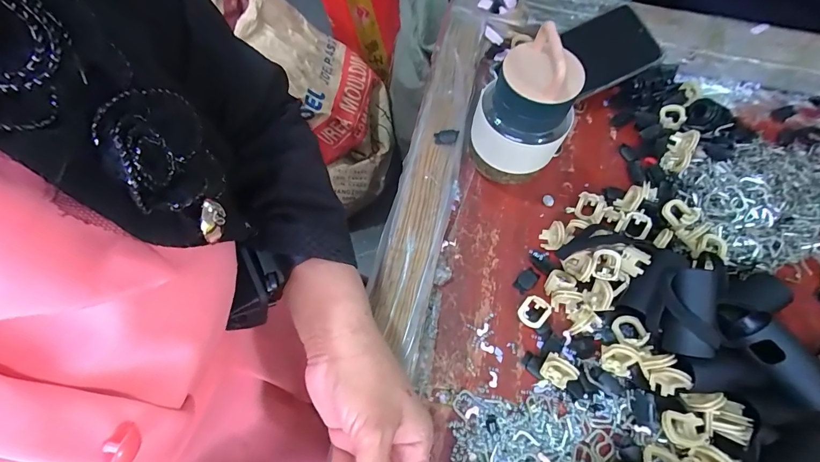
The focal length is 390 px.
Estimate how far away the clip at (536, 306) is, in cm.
31.5
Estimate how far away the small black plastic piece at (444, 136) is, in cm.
36.9
